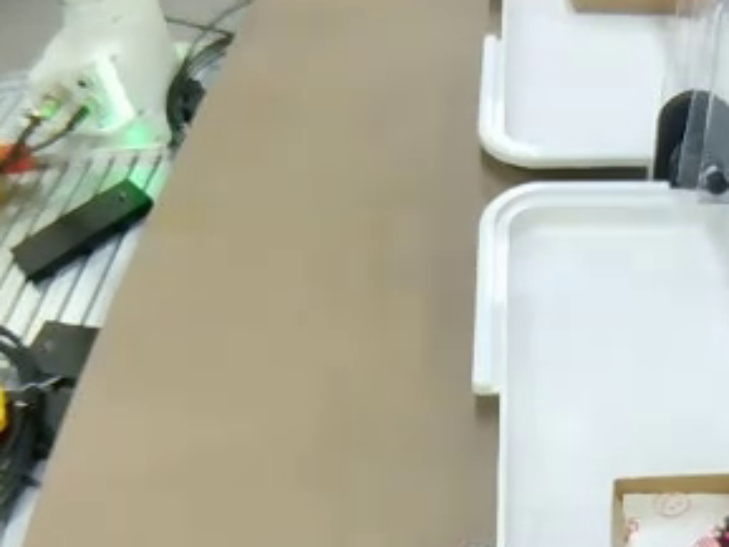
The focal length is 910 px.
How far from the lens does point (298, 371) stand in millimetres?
547

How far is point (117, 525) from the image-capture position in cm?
48.3

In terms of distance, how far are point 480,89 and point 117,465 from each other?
0.428 meters

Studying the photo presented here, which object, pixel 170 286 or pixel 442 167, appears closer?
pixel 170 286

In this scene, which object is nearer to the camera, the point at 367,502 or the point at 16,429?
the point at 367,502

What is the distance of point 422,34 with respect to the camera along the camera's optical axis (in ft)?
2.739

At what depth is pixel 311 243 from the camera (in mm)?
633

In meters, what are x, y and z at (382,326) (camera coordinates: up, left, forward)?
(-0.033, -0.011, 0.564)

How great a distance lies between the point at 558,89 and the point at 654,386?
0.315 metres

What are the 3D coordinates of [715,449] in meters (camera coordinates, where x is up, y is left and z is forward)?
(-0.093, -0.185, 0.453)

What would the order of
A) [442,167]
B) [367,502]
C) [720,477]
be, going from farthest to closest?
1. [442,167]
2. [367,502]
3. [720,477]

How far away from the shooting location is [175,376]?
1.838ft

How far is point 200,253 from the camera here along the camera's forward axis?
2.112 ft

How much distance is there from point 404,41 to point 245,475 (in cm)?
47.5

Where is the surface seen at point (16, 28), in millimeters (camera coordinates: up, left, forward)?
(911, 1309, 3160)

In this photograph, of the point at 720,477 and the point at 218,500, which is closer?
the point at 720,477

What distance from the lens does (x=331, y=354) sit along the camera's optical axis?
55.4 cm

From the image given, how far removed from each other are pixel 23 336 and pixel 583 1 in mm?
608

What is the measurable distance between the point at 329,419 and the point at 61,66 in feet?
2.205

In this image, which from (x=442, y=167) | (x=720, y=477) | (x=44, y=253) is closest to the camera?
(x=720, y=477)

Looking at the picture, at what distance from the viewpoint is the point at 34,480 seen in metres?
0.699

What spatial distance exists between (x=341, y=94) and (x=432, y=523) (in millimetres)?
426

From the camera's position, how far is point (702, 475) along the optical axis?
424 millimetres
